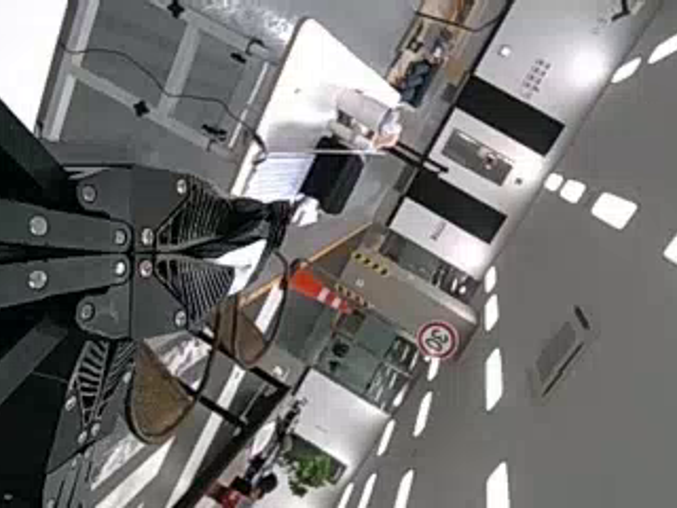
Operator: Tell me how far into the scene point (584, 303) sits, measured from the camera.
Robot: Its depth is about 403.6 centimetres.
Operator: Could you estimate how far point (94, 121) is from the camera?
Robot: Somewhere near 162.4 centimetres.
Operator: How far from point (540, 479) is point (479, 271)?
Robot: Approximately 598.5 centimetres.
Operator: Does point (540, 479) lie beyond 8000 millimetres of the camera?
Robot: no
